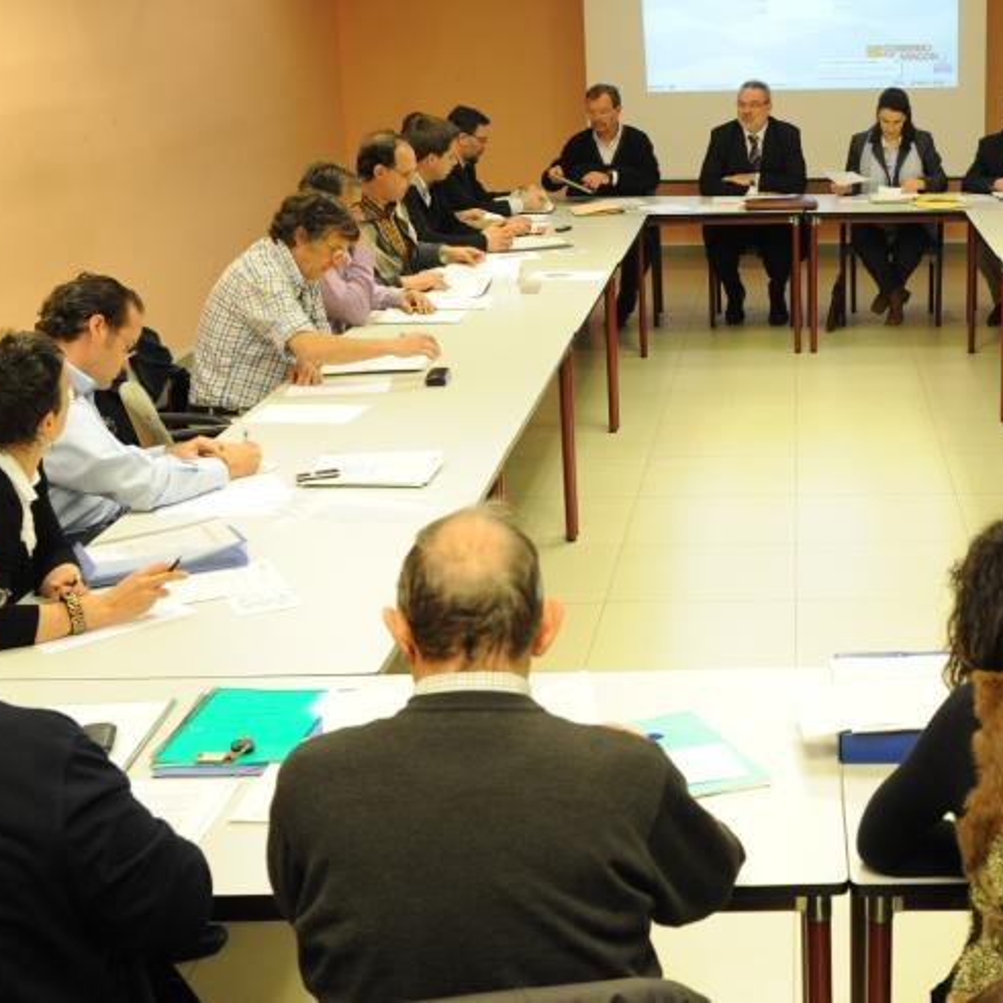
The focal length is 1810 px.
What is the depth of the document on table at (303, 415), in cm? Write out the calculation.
Edge pixels: (247, 415), (363, 414)
Physical size ≈ 32.1 cm
Size in pixels = √((363 - 247)² + (415 - 414)²) = 116 px
Distance from the camera = focal length · physical size / size in pixels = 1810 · 32.1 / 116 = 500.9 cm
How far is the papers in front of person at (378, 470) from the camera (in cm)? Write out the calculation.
Edge pixels: (297, 472), (441, 469)
Physical size ≈ 34.1 cm
Size in pixels = √((441 - 297)² + (472 - 469)²) = 144 px
Distance from the camera = focal length · physical size / size in pixels = 1810 · 34.1 / 144 = 428.6 cm
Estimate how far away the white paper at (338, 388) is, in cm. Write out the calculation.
Edge pixels: (285, 389), (393, 384)
Physical size ≈ 31.9 cm
Size in pixels = √((393 - 285)² + (389 - 384)²) = 108 px
Distance from the camera = focal length · physical size / size in pixels = 1810 · 31.9 / 108 = 534.6 cm
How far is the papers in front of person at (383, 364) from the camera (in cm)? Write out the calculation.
Edge pixels: (323, 367), (431, 364)
Physical size ≈ 33.1 cm
Size in pixels = √((431 - 323)² + (367 - 364)²) = 108 px
Distance from the camera = focal length · physical size / size in pixels = 1810 · 33.1 / 108 = 554.7 cm
